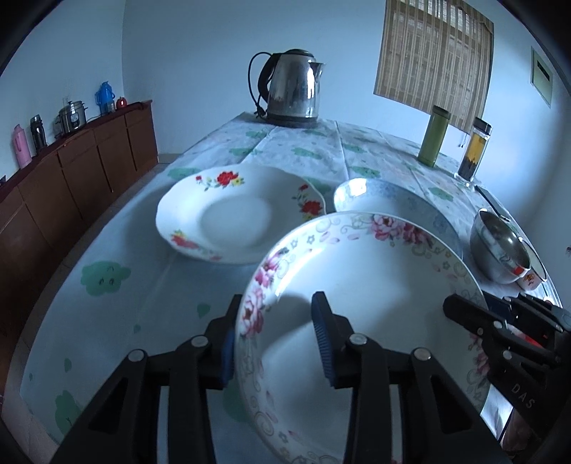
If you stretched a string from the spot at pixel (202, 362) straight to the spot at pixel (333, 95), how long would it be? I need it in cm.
194.1 cm
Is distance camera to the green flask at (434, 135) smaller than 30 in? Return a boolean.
true
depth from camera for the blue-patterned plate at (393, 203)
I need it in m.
0.281 m
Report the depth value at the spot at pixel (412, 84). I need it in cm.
122.3 cm
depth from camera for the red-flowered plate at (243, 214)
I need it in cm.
24.4 cm
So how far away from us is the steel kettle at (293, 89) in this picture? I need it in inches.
19.8 in
